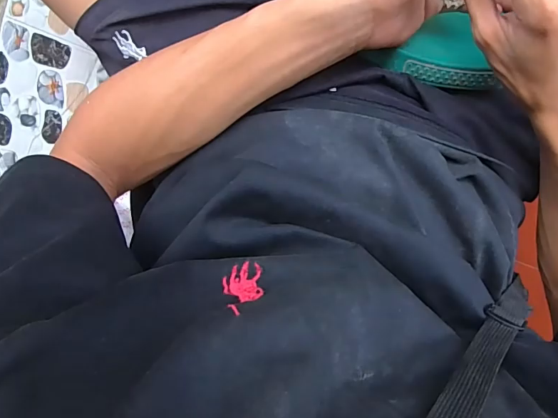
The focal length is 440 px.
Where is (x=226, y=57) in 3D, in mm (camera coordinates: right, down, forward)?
(-35, -92, 258)

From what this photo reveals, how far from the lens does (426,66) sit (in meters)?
0.292

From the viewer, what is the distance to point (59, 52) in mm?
577

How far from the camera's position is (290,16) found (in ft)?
0.788

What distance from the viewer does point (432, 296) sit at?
0.902 feet

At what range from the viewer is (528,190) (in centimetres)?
32.9

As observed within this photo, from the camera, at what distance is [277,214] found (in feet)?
0.869

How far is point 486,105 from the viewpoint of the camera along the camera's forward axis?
1.018 ft

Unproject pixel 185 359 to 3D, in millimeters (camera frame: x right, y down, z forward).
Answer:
(-39, 60, 167)

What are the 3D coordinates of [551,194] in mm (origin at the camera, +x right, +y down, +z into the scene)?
(210, -9, 292)

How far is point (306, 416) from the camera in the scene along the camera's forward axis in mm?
169

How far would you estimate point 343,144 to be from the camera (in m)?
0.269
